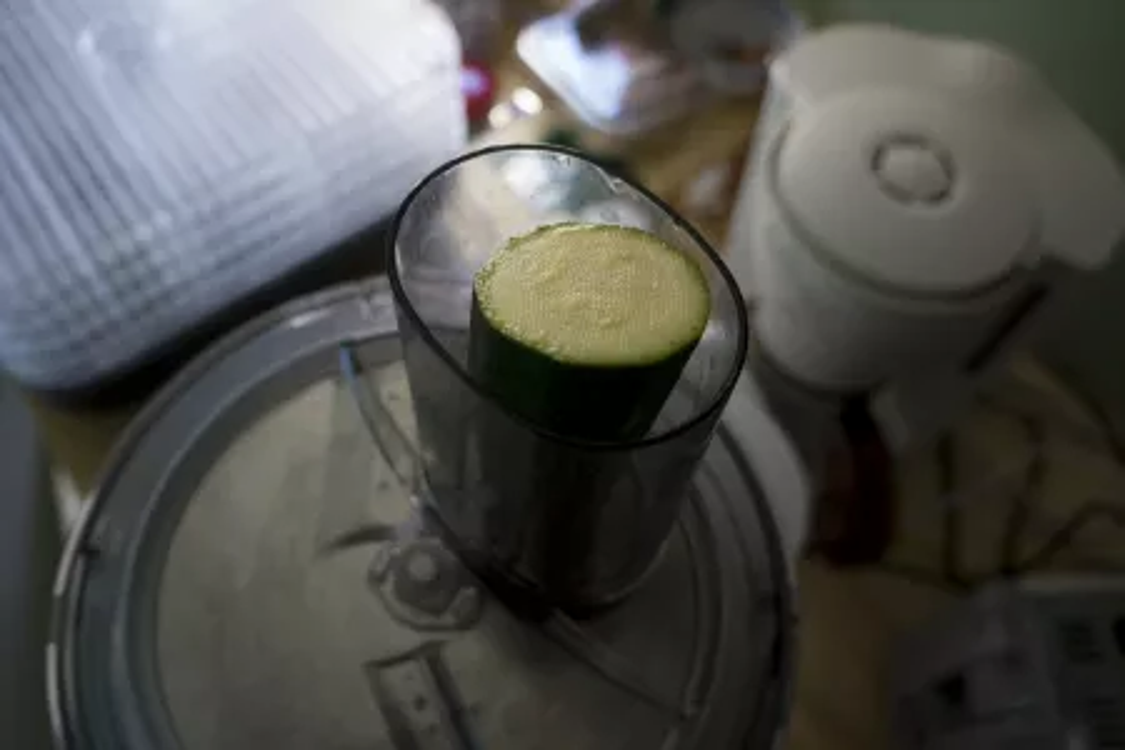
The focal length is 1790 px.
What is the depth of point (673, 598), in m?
0.486
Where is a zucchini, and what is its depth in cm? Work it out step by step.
Pixel: (586, 328)
Edge pixels: (471, 351), (708, 303)
Apparent span = √((708 − 471)² + (351 − 303)²) = 242 px
Actual span ≈ 5.3 cm
Distance from the camera = focal length × actual span / apparent span = 1790 × 5.3 / 242 = 39.2 cm
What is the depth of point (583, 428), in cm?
40.5
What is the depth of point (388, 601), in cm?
47.3
